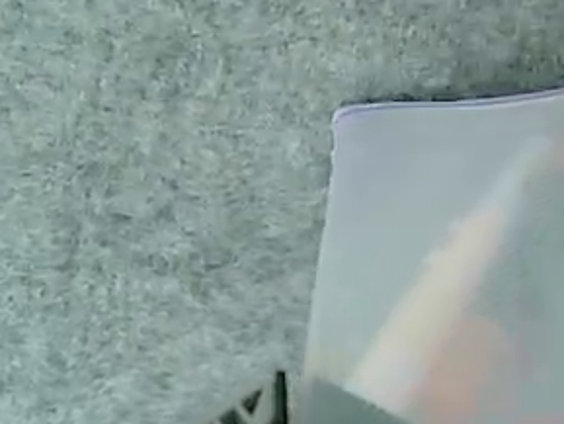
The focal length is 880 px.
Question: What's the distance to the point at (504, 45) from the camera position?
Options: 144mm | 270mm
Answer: 270mm

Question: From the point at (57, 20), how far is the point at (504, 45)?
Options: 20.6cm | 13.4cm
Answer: 13.4cm

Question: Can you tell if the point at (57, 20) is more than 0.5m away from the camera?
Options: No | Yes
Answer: No

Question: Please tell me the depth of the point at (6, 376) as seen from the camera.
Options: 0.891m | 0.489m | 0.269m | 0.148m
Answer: 0.269m

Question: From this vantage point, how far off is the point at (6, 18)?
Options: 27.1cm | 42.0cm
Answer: 27.1cm

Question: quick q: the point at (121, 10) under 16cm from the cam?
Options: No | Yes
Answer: No

